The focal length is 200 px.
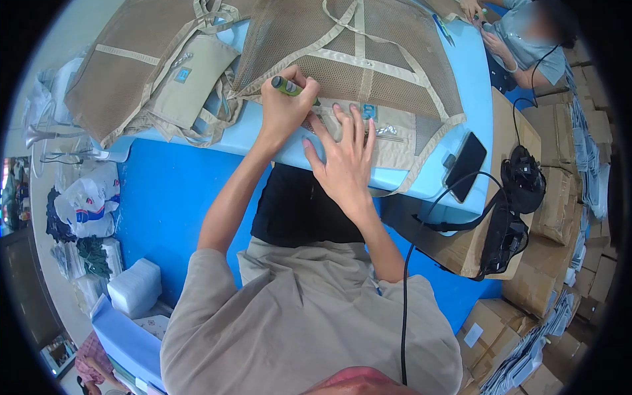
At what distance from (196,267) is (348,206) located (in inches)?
11.15

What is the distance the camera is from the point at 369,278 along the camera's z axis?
51.7 cm

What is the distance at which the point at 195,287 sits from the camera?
0.252m

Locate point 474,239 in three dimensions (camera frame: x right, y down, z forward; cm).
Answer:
(44.0, 11.5, 43.0)

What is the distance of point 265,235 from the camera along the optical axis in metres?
0.515

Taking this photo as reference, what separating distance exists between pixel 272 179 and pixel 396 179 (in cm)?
34.4

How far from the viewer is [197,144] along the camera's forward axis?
330mm

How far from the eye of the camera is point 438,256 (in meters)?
0.560

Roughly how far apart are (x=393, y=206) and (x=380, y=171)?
0.646m

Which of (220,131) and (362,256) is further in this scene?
(362,256)

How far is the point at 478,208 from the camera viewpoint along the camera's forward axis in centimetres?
38.1

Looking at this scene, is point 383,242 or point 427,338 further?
point 383,242

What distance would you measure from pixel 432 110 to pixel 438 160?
0.106m

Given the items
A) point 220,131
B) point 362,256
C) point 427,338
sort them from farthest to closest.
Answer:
point 362,256 > point 220,131 > point 427,338

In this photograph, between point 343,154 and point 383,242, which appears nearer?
point 343,154

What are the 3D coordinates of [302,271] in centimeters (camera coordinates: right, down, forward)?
(-3.4, 18.1, 47.7)

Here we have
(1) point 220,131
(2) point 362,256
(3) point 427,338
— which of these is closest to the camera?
(3) point 427,338

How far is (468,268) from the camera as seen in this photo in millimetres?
439

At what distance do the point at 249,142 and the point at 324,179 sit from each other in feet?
0.523

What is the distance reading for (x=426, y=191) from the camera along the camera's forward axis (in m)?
0.375

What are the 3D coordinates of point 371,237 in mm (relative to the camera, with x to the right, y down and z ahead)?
(102, 74, 361)

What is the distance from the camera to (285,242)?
1.690ft

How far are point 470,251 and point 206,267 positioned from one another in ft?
2.089
